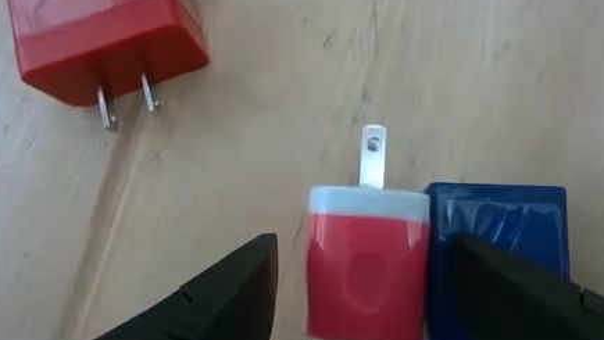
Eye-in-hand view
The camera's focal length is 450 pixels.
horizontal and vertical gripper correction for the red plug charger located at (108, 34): 6.4 cm to the left and 5.0 cm up
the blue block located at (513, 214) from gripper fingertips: 3.6 cm
